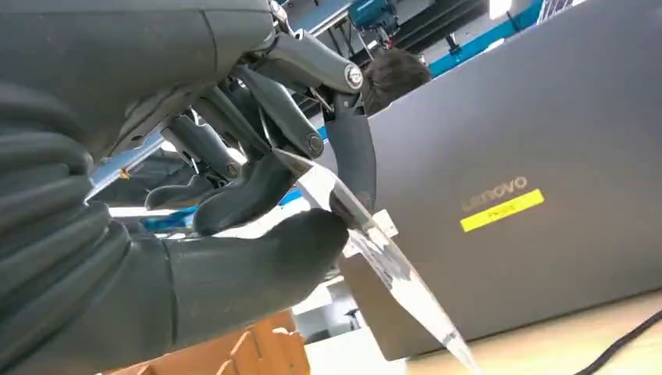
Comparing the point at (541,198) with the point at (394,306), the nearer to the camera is the point at (541,198).
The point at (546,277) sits 0.295m from the camera.
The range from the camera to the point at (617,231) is 0.276m.
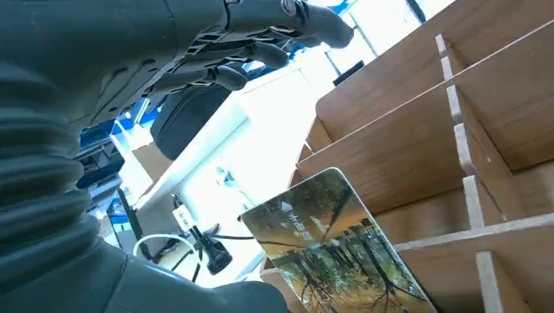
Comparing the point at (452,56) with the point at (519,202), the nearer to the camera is the point at (519,202).
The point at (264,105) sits 0.522m from the camera.
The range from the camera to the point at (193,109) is 0.656m.
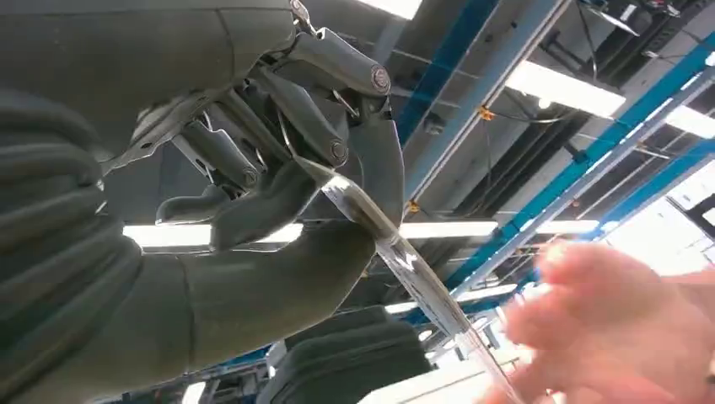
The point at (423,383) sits 0.346m from the camera.
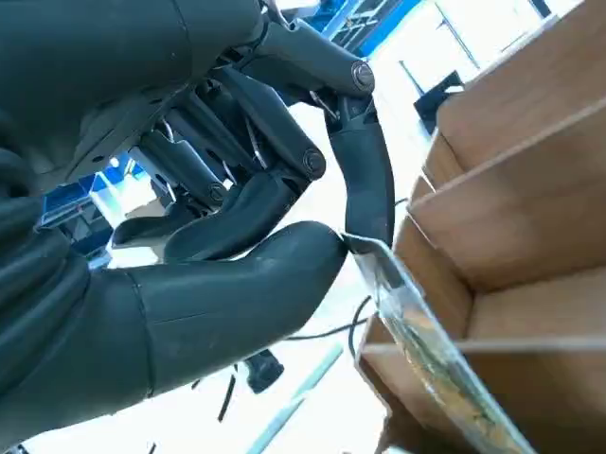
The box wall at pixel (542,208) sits 0.135m from the camera.
